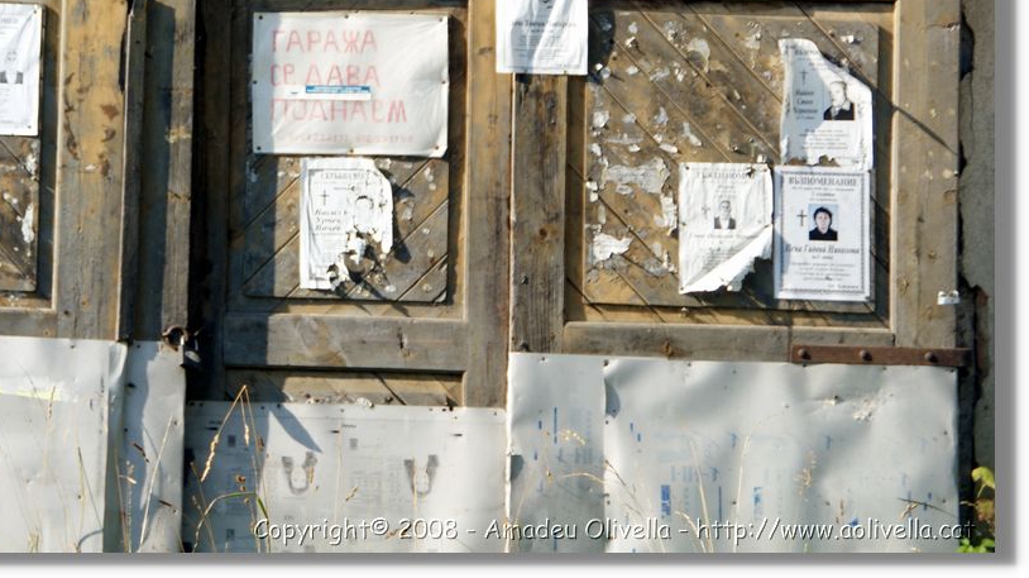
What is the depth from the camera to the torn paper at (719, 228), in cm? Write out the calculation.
Opposite edges: (725, 163), (725, 290)
True size across the line of sight ≈ 28.9 cm
Size in pixels = 290 - 163 = 127 px
Focal length ≈ 6300 px
Depth = focal length * true size / size in pixels = 6300 * 28.9 / 127 = 1433.6 cm
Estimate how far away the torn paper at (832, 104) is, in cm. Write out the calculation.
Opposite edges: (808, 39), (808, 165)
True size across the line of sight ≈ 28.7 cm
Size in pixels = 165 - 39 = 126 px
Depth = focal length * true size / size in pixels = 6300 * 28.7 / 126 = 1435.0 cm
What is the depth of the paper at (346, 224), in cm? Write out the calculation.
Opposite edges: (337, 157), (337, 291)
True size across the line of sight ≈ 30.4 cm
Size in pixels = 291 - 157 = 134 px
Depth = focal length * true size / size in pixels = 6300 * 30.4 / 134 = 1429.3 cm
